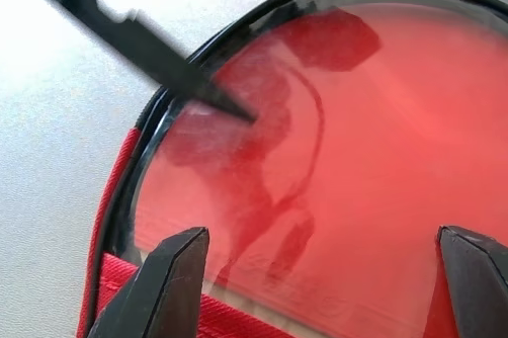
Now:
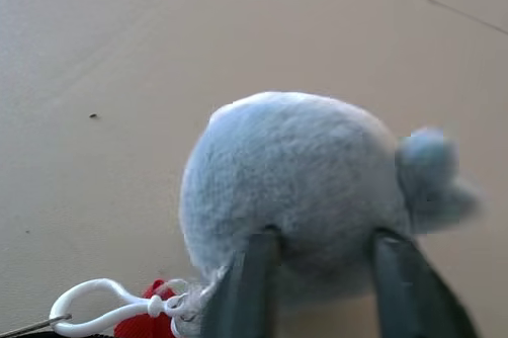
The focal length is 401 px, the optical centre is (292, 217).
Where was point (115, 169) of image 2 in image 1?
out of view
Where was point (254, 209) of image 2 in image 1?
out of view
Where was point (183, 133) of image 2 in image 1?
out of view
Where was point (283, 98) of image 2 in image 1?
out of view
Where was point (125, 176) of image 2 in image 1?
out of view
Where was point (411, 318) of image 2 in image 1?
on the gripper
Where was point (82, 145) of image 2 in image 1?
out of view
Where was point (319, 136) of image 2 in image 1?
out of view
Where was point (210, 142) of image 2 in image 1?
out of view
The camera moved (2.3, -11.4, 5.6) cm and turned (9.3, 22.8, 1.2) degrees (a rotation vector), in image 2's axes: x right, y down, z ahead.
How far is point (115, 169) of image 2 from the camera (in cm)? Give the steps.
Same point in image 1: out of view, so can't triangulate
Depth by eye ≈ 18.9 cm
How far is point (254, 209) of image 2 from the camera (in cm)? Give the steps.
Same point in image 1: out of view, so can't triangulate
Depth by eye ≈ 10.9 cm
